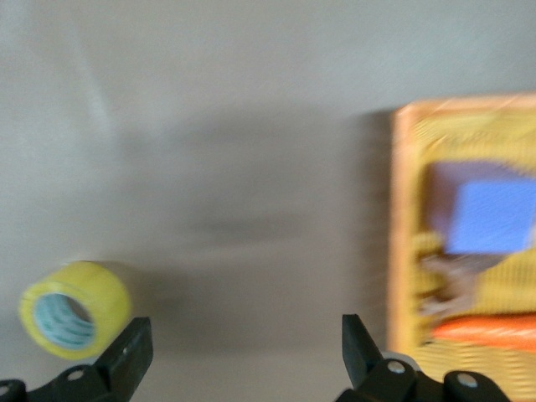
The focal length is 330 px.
The distance from the fingertips to the purple cube at pixel (490, 216) is 202mm.
